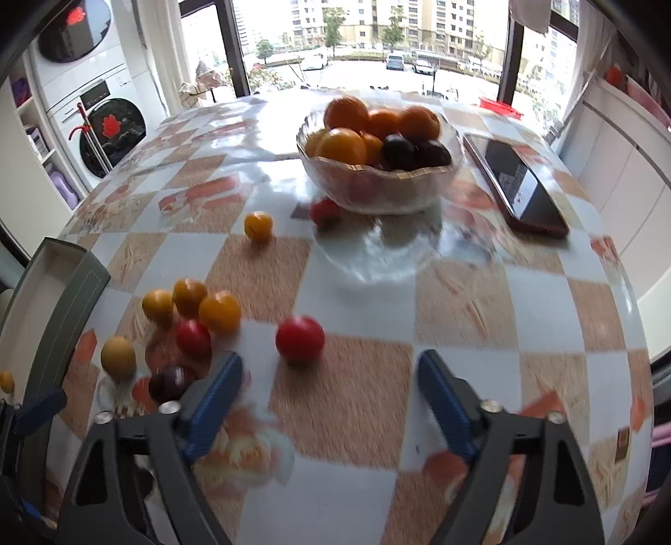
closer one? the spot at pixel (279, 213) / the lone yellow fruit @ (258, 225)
The lone yellow fruit @ (258, 225)
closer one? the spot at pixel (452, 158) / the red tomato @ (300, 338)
The red tomato @ (300, 338)
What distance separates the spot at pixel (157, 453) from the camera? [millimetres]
47 millimetres
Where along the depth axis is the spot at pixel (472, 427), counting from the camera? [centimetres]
6.3 centimetres
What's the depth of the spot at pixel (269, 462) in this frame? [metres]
0.097 metres
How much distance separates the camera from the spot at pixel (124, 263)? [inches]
7.0 inches
